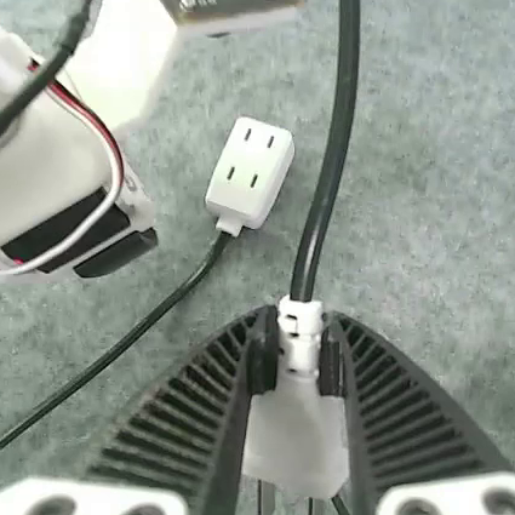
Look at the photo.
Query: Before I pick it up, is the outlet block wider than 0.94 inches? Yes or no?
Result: Yes.
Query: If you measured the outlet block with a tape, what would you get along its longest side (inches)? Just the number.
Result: 2.4
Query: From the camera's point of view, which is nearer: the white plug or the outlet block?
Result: white plug
